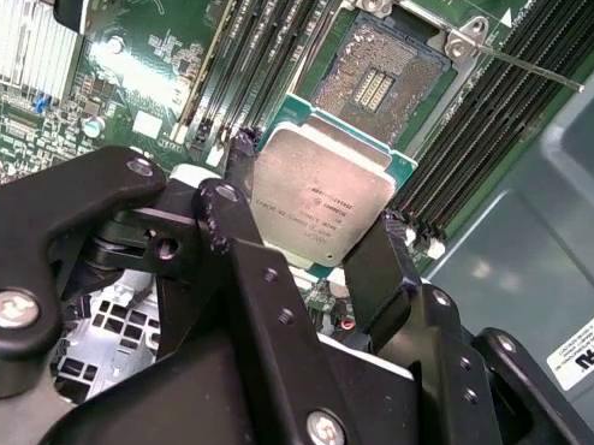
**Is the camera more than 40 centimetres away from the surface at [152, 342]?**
No

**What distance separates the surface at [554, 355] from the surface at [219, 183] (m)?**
Approx. 0.160 metres

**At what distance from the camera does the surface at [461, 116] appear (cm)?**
Approx. 24.4 centimetres

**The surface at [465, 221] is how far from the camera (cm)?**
Approx. 28.2 centimetres

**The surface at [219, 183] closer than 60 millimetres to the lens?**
No

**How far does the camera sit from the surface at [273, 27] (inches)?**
Approx. 8.5 inches

